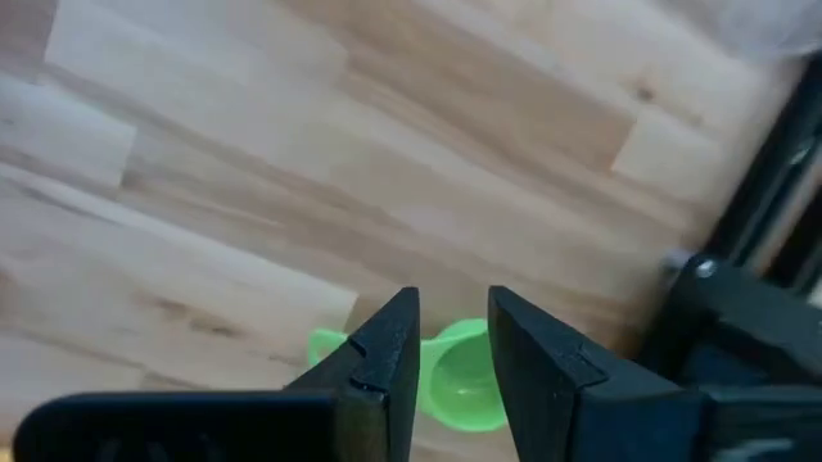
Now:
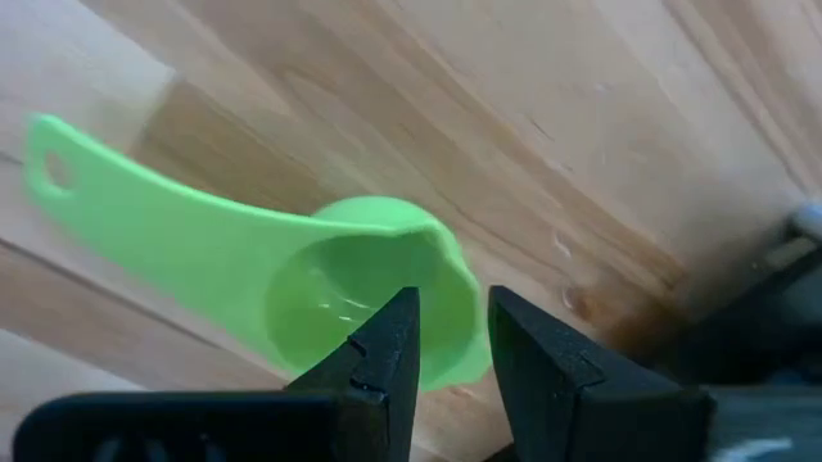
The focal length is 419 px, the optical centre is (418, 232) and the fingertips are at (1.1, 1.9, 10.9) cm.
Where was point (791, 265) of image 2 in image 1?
[672, 286]
